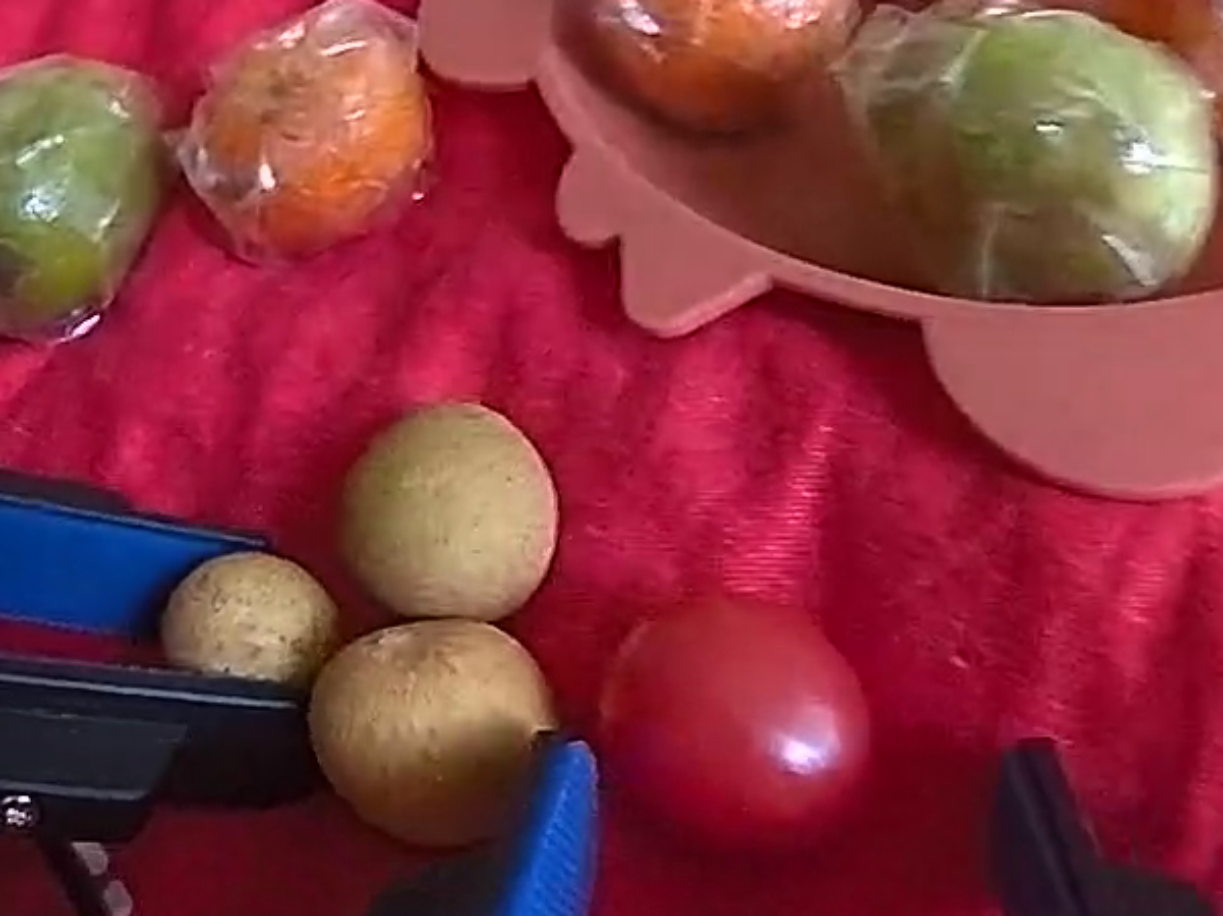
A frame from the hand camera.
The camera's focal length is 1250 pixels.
Input: How much jaw opening does the red tomato require, in centimetres? Roughly is fine.
Output: 3
Input: Need to know the nearer one: the pink bowl or the green fruit at (43, 165).
Output: pink bowl
Input: The red tomato at (731, 707) to the pink bowl at (1173, 395), how far, in centimetres? Roughly is fine.
Output: 6
Input: Calculate the distance from the green fruit at (43, 165) to the small tan fruit at (426, 717). Use centimetres. Roughly is fine.
Output: 12
